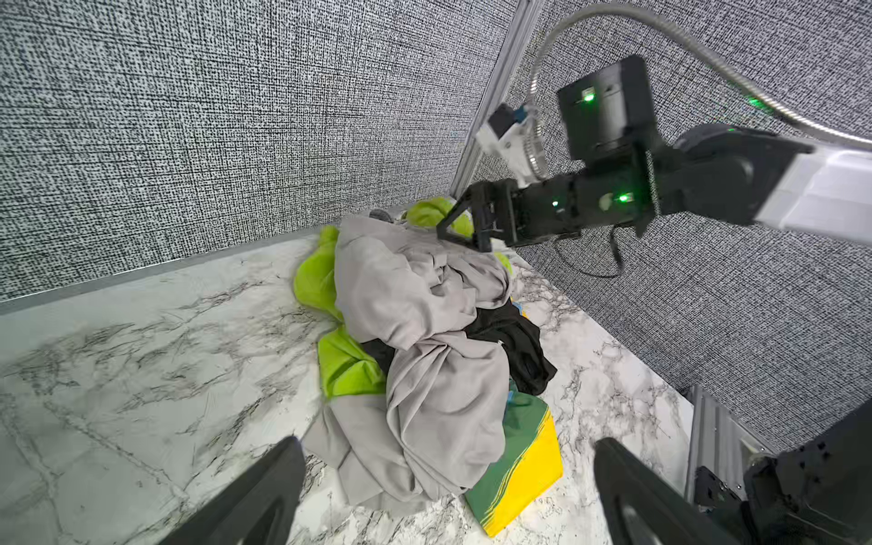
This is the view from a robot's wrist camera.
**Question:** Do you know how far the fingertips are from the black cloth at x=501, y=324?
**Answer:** 37.5 centimeters

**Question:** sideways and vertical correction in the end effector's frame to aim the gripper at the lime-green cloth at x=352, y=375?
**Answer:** left 11.4 centimeters; down 18.4 centimeters

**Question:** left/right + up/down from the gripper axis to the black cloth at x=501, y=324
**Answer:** right 8.7 centimeters; down 17.6 centimeters

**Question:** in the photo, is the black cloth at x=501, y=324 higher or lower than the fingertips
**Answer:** higher

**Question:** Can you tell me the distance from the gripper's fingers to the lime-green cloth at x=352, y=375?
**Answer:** 31.5 centimeters

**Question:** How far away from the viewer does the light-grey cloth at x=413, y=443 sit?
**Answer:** 33.6 centimeters

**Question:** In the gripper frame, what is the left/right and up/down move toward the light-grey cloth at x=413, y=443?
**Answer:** left 3.4 centimeters; down 21.5 centimeters

